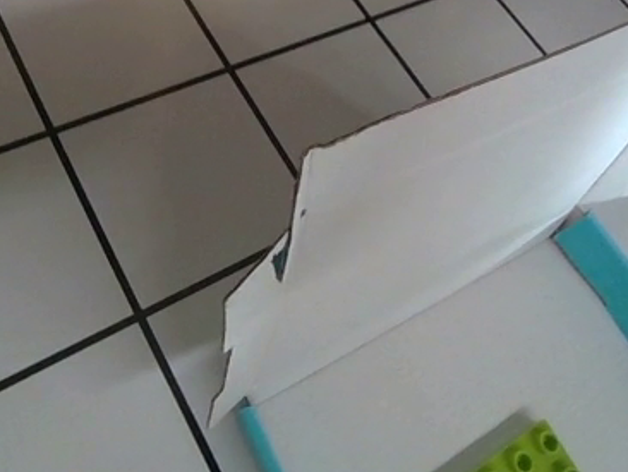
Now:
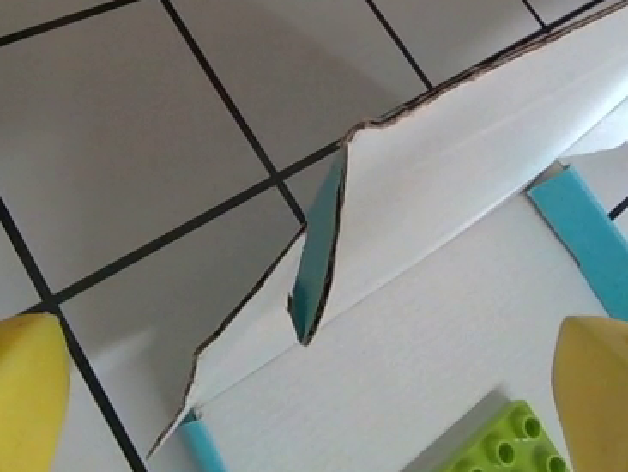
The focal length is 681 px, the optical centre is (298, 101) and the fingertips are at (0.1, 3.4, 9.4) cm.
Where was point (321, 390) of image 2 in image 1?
[360, 399]
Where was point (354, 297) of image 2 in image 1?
[385, 321]
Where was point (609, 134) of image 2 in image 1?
[621, 182]
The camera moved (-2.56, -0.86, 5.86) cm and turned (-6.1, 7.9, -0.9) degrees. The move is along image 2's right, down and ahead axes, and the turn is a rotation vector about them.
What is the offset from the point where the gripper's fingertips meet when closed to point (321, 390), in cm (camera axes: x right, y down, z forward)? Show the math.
Match in image 1: (360, 399)
Lens distortion: small
Without the rotation = (360, 399) rotated by (6.1, -7.9, 0.9) degrees = (261, 316)
Shift in y = 316 − 390 = -74 px
Pixels from centre = 316 − 101 = 215 px
Depth = (focal length × move down − pixels from centre × move ahead) / shift = (681 × (-0.86) − 215 × 5.86) / (-74) = (-585.66 − 1259.9) / (-74) = -1845.56 / (-74) = 24.9 cm
Right of the camera = (x − centre x) × depth / focal length = (321 − 298) × 24.9 / 681 = 0.8 cm
Down from the camera = (y − centre y) × depth / focal length = (390 − 101) × 24.9 / 681 = 10.6 cm
Offset = (right, down, depth) − fingertips = (0.8, 10.6, 24.9) − (0.1, 3.4, 9.4) = (0.7, 7.2, 15.5) cm
Would the fingertips close on that exact spot? no
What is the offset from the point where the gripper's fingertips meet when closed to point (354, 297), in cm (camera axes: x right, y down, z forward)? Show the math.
Match in image 1: (385, 321)
Lens distortion: small
Without the rotation = (385, 321) rotated by (6.1, -7.9, 0.9) degrees = (287, 242)
Shift in x = 287 − 354 = -67 px
Pixels from centre = 287 − 298 = -11 px
Depth = (focal length × move right − pixels from centre × move ahead) / shift = (681 × (-2.56) − (-11) × 5.86) / (-67) = (-1743.36 − (-64.46)) / (-67) = -1678.9 / (-67) = 25.1 cm
Right of the camera = (x − centre x) × depth / focal length = (354 − 298) × 25.1 / 681 = 2.1 cm
Down from the camera = (y − centre y) × depth / focal length = (297 − 101) × 25.1 / 681 = 7.2 cm
Offset = (right, down, depth) − fingertips = (2.1, 7.2, 25.1) − (0.1, 3.4, 9.4) = (2.0, 3.8, 15.7) cm
Would the fingertips close on that exact spot? no
